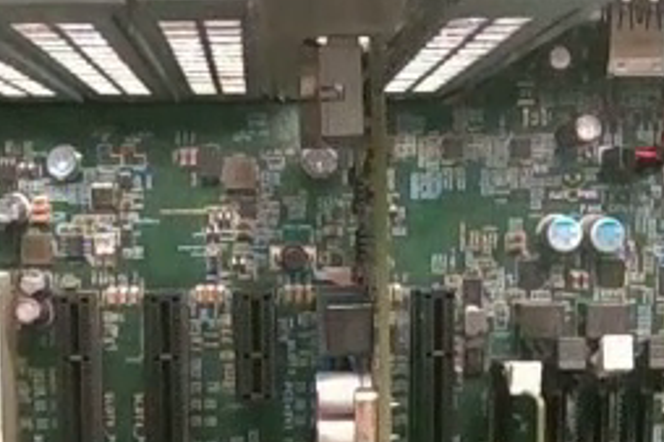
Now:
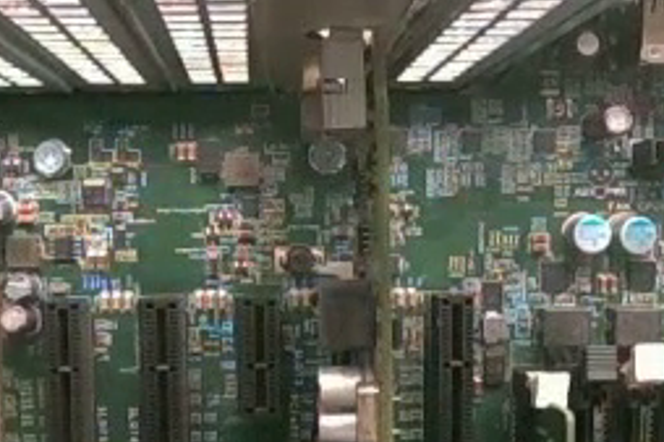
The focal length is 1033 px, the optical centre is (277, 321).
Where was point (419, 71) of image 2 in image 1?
[403, 84]
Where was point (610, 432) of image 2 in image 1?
[581, 419]
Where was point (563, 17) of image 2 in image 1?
[530, 35]
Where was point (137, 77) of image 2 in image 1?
[142, 88]
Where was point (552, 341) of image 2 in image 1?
[528, 333]
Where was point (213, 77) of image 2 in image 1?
[212, 88]
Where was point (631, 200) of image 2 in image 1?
[602, 202]
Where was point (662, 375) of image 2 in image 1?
[628, 365]
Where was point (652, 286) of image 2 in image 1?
[621, 282]
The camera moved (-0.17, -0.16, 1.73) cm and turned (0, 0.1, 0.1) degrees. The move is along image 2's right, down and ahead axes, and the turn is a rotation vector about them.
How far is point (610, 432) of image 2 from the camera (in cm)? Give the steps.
Match in image 1: (581, 419)
Lens distortion: small
With the camera's turn undone = (581, 419) rotated by (0, -0.1, -0.1) degrees = (579, 418)
Shift in x = 579 - 610 = -31 px
Pixels from centre = 579 - 277 = 302 px
Depth = (focal length · move right - pixels from centre · move ahead) / shift = (1033 · (-0.17) - 302 · 1.73) / (-31) = (-175.61 - 522.46) / (-31) = -698.07 / (-31) = 22.5 cm
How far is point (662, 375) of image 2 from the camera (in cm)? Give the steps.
Match in image 1: (628, 365)
Lens distortion: small
With the camera's turn undone = (628, 365) rotated by (0, -0.1, -0.1) degrees = (626, 364)
Shift in x = 626 - 662 = -36 px
Pixels from centre = 626 - 277 = 349 px
Depth = (focal length · move right - pixels from centre · move ahead) / shift = (1033 · (-0.17) - 349 · 1.73) / (-36) = (-175.61 - 603.77) / (-36) = -779.38 / (-36) = 21.6 cm
